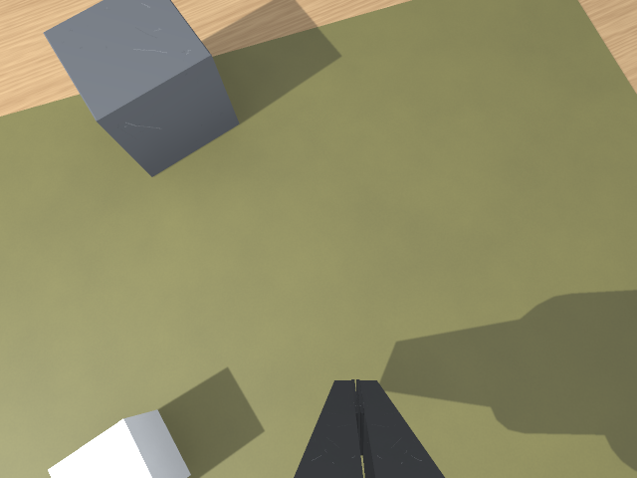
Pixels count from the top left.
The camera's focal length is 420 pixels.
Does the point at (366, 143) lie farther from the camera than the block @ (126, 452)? Yep
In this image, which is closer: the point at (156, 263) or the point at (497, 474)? It looks like the point at (497, 474) is nearer.
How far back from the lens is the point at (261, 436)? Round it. It's roughly 0.17 m from the lens.
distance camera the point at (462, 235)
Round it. It's roughly 0.19 m from the lens.
